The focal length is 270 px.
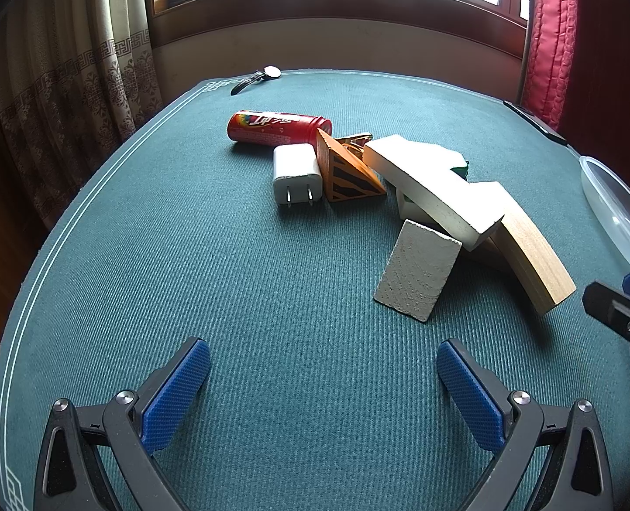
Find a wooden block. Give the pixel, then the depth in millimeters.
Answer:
(527, 249), 110 millimeters

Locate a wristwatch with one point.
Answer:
[256, 77]

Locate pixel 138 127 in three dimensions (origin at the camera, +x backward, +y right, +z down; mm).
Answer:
(-596, -517, -375)

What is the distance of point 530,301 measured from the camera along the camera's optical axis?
0.121 metres

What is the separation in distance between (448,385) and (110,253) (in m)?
0.217

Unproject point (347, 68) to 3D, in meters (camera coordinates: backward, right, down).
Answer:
(-0.560, 0.080, -0.477)

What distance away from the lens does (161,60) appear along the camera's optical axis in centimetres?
52.6

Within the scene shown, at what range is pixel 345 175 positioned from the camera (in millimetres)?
155

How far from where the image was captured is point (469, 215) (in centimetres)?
11.5

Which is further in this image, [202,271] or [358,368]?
[202,271]

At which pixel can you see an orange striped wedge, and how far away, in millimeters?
[348,170], 153 millimeters

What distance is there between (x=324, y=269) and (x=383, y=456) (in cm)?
9.4

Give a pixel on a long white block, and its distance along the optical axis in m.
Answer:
[431, 185], 0.129 m

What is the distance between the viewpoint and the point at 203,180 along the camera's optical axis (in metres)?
0.195

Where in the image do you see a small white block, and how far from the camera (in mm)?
(418, 269), 118 mm

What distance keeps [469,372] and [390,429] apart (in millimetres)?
39

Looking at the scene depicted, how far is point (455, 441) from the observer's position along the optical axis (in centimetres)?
8.2

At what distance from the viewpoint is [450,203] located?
12.0cm

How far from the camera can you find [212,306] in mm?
126

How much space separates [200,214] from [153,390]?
12.5 cm

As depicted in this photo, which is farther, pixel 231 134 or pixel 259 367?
pixel 231 134

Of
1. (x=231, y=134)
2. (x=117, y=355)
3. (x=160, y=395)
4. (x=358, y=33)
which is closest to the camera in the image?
(x=160, y=395)

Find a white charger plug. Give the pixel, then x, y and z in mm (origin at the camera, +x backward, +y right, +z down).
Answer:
[297,175], at (-154, -11, -47)
